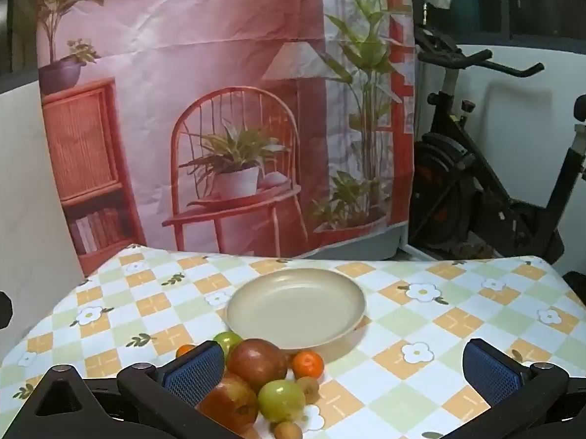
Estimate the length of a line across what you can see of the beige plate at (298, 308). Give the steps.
True size ~ 19.5 cm
Opposite edges: (225, 309), (364, 309)
Size in the image = 364 - 225 = 139 px
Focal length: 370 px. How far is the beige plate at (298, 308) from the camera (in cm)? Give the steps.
Depth = focal length * true size / size in the image = 370 * 19.5 / 139 = 51.9 cm
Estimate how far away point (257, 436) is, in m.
0.34
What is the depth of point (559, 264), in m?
1.37
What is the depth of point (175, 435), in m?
0.06
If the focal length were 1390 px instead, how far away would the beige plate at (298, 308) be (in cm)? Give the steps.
Depth = focal length * true size / size in the image = 1390 * 19.5 / 139 = 195.0 cm
